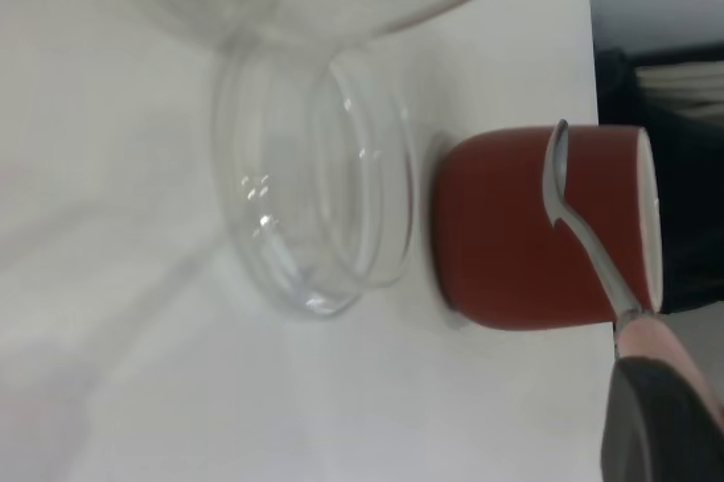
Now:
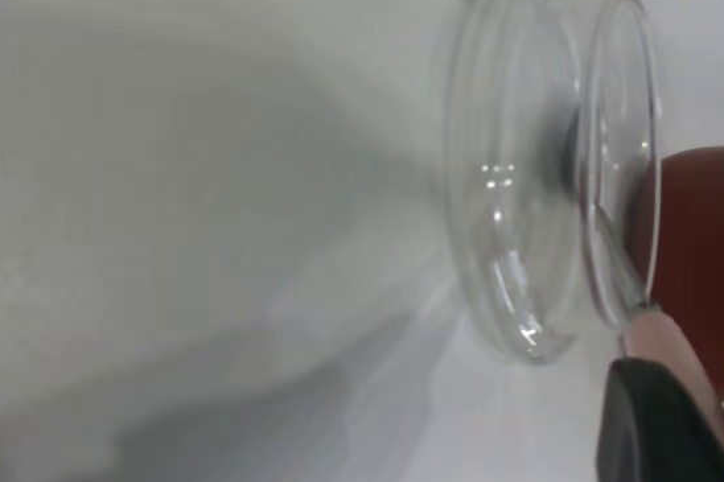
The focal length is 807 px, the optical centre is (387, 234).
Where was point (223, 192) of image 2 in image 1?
[45, 228]
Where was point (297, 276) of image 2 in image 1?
[110, 276]
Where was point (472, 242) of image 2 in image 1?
[260, 239]
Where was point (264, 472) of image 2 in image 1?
[101, 404]
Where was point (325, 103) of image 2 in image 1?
[118, 160]
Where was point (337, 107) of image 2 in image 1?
[128, 161]
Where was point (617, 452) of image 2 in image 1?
on the gripper
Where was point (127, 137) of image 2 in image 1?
out of view
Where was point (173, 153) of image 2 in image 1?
[6, 209]
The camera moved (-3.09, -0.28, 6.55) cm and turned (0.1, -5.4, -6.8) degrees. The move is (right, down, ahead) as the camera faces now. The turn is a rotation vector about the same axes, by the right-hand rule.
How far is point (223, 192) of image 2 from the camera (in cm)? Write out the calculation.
In image 1: (45, 228)
Lens distortion: small
Corrected for the turn = (45, 228) rotated by (-0.1, 5.4, 6.8) degrees = (134, 195)
Disparity in x = 134 - 223 = -89 px
Pixels from centre = 134 - 387 = -253 px
Depth = (focal length · move right - pixels from centre · move ahead) / disparity = (807 · (-3.09) - (-253) · 6.55) / (-89) = (-2493.63 - (-1657.15)) / (-89) = -836.48 / (-89) = 9.4 cm
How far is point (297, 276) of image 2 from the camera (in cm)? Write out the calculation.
In image 1: (110, 276)
Lens distortion: small
Corrected for the turn = (110, 276) rotated by (-0.1, 5.4, 6.8) degrees = (189, 248)
Disparity in x = 189 - 297 = -108 px
Pixels from centre = 189 - 387 = -198 px
Depth = (focal length · move right - pixels from centre · move ahead) / disparity = (807 · (-3.09) - (-198) · 6.55) / (-108) = (-2493.63 - (-1296.9)) / (-108) = -1196.73 / (-108) = 11.1 cm
